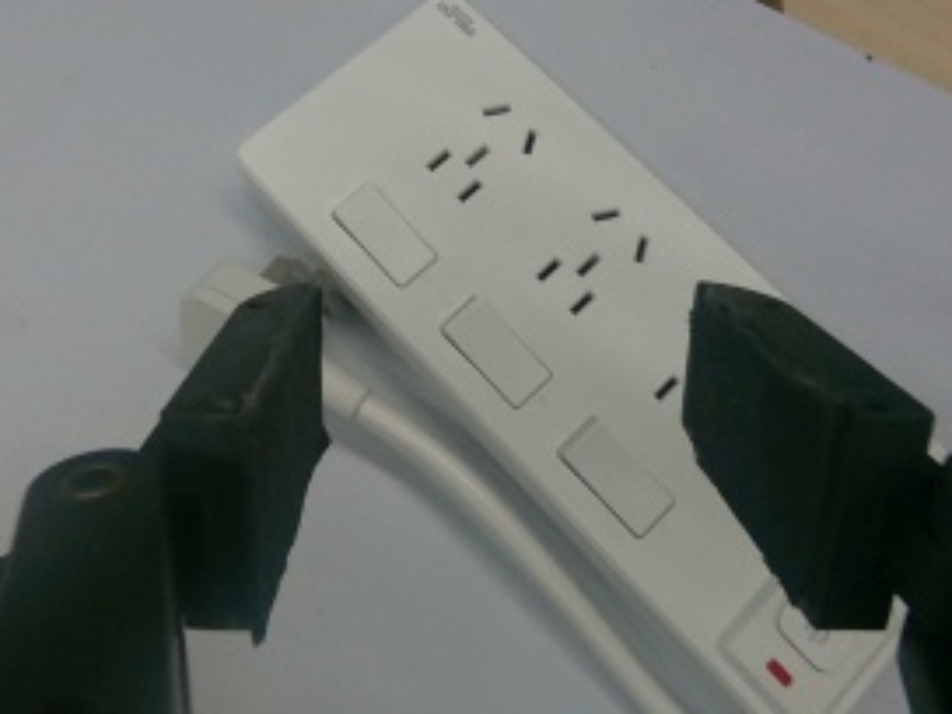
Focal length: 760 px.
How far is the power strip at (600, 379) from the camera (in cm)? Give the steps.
Real size ~ 8.7 cm
Opposite edges: (500, 463), (743, 262)
Apparent size = sqrt((743 - 500)**2 + (463 - 262)**2) = 315 px
Depth = focal length * real size / apparent size = 760 * 8.7 / 315 = 21.0 cm
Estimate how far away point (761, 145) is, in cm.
24.9
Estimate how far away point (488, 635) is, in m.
0.203
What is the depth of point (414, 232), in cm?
20.9
